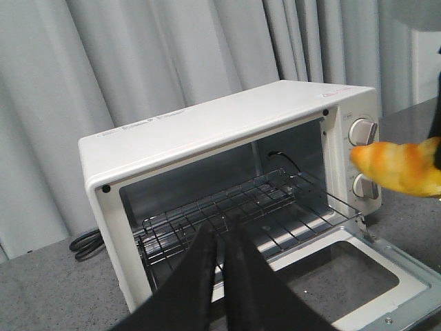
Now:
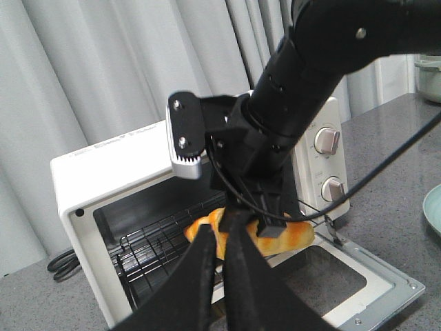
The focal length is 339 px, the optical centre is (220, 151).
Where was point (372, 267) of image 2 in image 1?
[405, 267]
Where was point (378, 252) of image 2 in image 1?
[411, 252]
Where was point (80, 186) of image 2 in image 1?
[108, 163]
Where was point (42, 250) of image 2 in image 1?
[65, 230]
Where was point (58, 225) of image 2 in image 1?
[82, 205]
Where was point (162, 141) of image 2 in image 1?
[190, 124]
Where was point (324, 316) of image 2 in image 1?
[352, 313]
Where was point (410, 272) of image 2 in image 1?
out of view
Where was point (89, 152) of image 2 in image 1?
[117, 133]
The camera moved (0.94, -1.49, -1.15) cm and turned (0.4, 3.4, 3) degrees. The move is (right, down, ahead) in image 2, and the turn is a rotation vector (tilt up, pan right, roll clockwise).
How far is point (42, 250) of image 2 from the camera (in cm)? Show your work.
Match in image 1: (65, 230)
Lens distortion: small
With the camera's turn undone = (65, 230) rotated by (-0.4, -3.4, -3) degrees = (44, 244)
Shift in y = 244 - 250 = -6 px, too small to triangulate
Depth ≈ 64.7 cm
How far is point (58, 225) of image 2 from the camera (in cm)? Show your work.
Match in image 1: (82, 205)
Lens distortion: small
With the camera's turn undone = (82, 205) rotated by (-0.4, -3.4, -3) degrees = (61, 217)
Shift in y = 217 - 225 = -8 px, too small to triangulate
Depth ≈ 65.8 cm
